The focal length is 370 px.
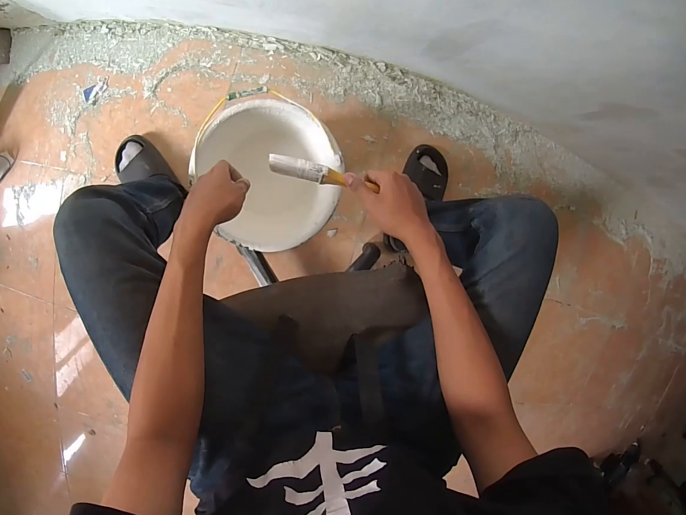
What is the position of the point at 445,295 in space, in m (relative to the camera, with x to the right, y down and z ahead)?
(0.120, 0.042, 0.411)

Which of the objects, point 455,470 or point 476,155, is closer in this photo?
point 455,470

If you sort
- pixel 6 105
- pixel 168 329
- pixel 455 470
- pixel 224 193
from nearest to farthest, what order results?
pixel 168 329
pixel 224 193
pixel 455 470
pixel 6 105

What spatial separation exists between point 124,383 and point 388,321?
13.22 inches

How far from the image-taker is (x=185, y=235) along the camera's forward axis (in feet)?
1.15

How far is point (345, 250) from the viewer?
93.6 centimetres

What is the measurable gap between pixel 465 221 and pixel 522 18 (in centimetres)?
34.3

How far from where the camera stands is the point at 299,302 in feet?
1.57

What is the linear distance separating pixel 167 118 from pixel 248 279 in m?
0.46

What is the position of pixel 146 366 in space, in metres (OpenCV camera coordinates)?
(-0.182, 0.105, 0.300)

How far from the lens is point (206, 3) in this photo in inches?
23.54

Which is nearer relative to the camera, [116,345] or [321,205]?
[116,345]

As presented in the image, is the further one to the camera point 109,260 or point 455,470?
point 455,470

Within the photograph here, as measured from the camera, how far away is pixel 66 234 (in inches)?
12.29

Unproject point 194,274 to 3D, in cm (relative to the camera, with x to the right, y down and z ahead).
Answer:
(-15.0, 1.8, 35.0)

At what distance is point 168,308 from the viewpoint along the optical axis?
331 mm

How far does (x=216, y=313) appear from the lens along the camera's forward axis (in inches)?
16.77

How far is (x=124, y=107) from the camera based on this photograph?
745 mm

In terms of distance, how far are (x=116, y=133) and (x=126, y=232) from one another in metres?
0.59

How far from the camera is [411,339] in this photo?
0.45m

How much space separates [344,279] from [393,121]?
1.828 ft

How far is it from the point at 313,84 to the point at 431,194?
390 millimetres

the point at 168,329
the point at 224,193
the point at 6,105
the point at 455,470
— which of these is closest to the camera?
the point at 168,329
